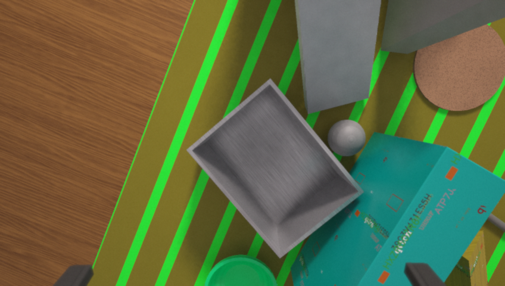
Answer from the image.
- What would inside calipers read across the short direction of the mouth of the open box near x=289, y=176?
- 94 mm
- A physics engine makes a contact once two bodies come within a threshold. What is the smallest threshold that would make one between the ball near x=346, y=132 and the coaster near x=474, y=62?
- 81 mm
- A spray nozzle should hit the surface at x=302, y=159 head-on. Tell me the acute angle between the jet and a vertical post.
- 0°
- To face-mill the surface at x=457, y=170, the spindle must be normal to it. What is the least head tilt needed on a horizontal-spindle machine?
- 90°
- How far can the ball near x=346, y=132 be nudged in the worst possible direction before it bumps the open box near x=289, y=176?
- 7 mm
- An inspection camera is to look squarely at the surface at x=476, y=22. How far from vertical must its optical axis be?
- 90°
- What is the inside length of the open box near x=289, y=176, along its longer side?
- 129 mm
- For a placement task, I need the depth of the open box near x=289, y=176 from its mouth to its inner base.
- 75 mm
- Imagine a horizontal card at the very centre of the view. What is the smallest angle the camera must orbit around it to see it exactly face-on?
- 6°
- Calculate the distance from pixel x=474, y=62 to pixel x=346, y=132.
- 169 mm
